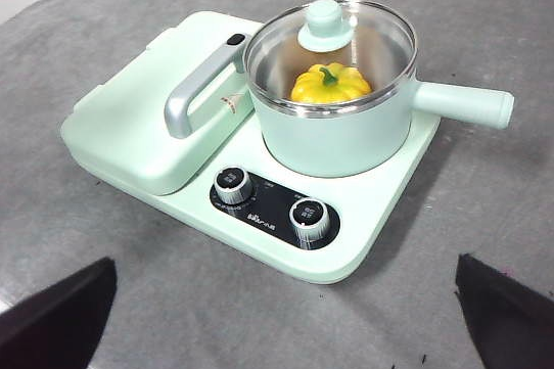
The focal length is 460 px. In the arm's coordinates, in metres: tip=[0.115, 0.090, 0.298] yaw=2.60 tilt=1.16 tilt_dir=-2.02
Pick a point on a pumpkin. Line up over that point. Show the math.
Pumpkin: at (330, 84)
Going straight down, the gripper lands: below the image
Error right in the image ≈ 0.012 m
Error up in the image ≈ 0.299 m
Image right, in the arm's axes = (cos(yaw), sin(yaw)) = (cos(2.60), sin(2.60)) = (-0.857, 0.516)
Image up, in the arm's axes = (-sin(yaw), cos(yaw)) = (-0.516, -0.857)
Move = error right * image right + error up * image up = 0.012 * (-0.857, 0.516) + 0.299 * (-0.516, -0.857) = (-0.165, -0.250) m
Target = tip + move = (0.115, 0.090) + (-0.165, -0.250) = (-0.050, -0.160) m
Distance to move = sqrt((-0.165)^2 + (-0.250)^2) = 0.300 m
Lined up already (within 0.02 m)? 0.300 >= 0.02, so no
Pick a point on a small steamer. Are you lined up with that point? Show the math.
Small steamer: at (333, 136)
Going straight down, the gripper lands: below the image
Error right in the image ≈ 0.009 m
Error up in the image ≈ 0.227 m
Image right, in the arm's axes = (cos(yaw), sin(yaw)) = (cos(2.60), sin(2.60)) = (-0.857, 0.516)
Image up, in the arm's axes = (-sin(yaw), cos(yaw)) = (-0.516, -0.857)
Move = error right * image right + error up * image up = 0.009 * (-0.857, 0.516) + 0.227 * (-0.516, -0.857) = (-0.125, -0.190) m
Target = tip + move = (0.115, 0.090) + (-0.125, -0.190) = (-0.010, -0.100) m
Distance to move = sqrt((-0.125)^2 + (-0.190)^2) = 0.227 m
Lined up (within 0.02 m)? 0.227 >= 0.02, so no
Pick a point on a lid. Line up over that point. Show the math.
Lid: at (330, 44)
Going straight down, the gripper lands: below the image
Error right in the image ≈ 0.017 m
Error up in the image ≈ 0.288 m
Image right, in the arm's axes = (cos(yaw), sin(yaw)) = (cos(2.60), sin(2.60)) = (-0.857, 0.516)
Image up, in the arm's axes = (-sin(yaw), cos(yaw)) = (-0.516, -0.857)
Move = error right * image right + error up * image up = 0.017 * (-0.857, 0.516) + 0.288 * (-0.516, -0.857) = (-0.163, -0.238) m
Target = tip + move = (0.115, 0.090) + (-0.163, -0.238) = (-0.048, -0.148) m
Distance to move = sqrt((-0.163)^2 + (-0.238)^2) = 0.288 m
Lined up already (within 0.02 m)? 0.288 >= 0.02, so no
